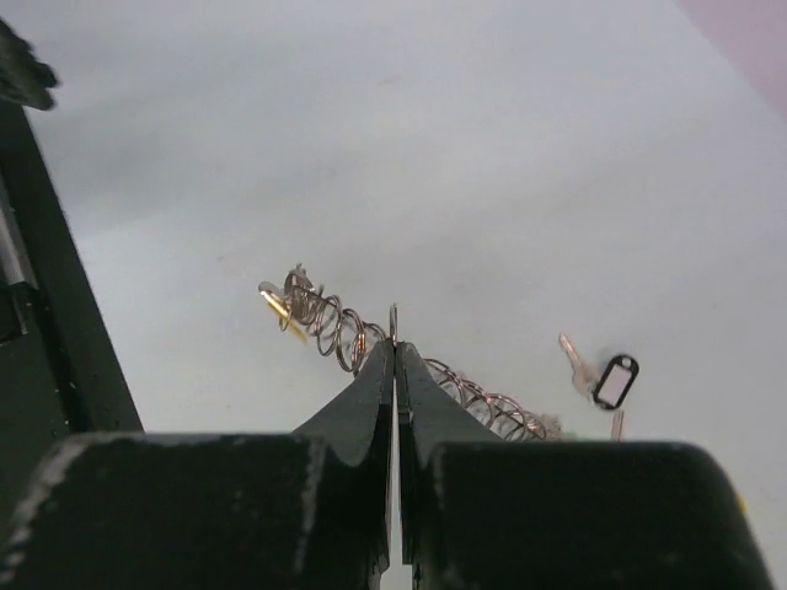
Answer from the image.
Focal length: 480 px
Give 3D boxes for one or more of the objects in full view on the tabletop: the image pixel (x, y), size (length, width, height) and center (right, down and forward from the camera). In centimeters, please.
- black key tag: [620, 374], [3.9, 2.2, 2.9], [17.2, 7.0, 37.3] cm

